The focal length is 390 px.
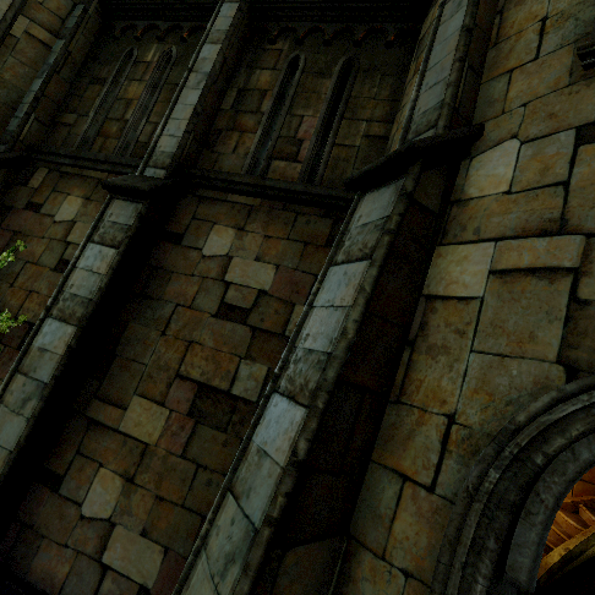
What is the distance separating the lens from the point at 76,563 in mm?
4805

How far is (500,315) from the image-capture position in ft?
8.19

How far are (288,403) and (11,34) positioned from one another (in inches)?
359

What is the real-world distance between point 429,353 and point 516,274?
81cm

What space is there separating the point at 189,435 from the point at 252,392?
0.91 meters

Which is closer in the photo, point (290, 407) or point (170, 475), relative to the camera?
point (290, 407)

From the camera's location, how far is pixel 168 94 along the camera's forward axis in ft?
23.7

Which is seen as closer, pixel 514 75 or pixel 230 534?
pixel 230 534

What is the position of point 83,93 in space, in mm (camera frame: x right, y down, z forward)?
(-4251, -4105, 7938)

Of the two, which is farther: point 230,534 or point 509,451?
point 230,534

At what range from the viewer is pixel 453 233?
3101 millimetres

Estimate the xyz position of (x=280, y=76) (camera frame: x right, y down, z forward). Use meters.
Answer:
(-0.27, -3.77, 6.47)

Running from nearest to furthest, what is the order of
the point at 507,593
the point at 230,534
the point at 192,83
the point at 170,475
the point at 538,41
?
the point at 507,593
the point at 230,534
the point at 538,41
the point at 170,475
the point at 192,83

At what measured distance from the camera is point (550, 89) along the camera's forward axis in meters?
2.88

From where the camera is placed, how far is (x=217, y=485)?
4.65 metres

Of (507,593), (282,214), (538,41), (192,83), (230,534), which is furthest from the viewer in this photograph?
(192,83)

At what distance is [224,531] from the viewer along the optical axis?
9.48 ft

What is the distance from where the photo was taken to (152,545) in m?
4.63

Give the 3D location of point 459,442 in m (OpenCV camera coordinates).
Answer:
(0.99, 0.88, 2.37)

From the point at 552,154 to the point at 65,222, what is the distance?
7146mm

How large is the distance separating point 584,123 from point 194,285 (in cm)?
481

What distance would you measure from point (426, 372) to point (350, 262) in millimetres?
1051

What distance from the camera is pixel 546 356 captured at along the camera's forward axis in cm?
217
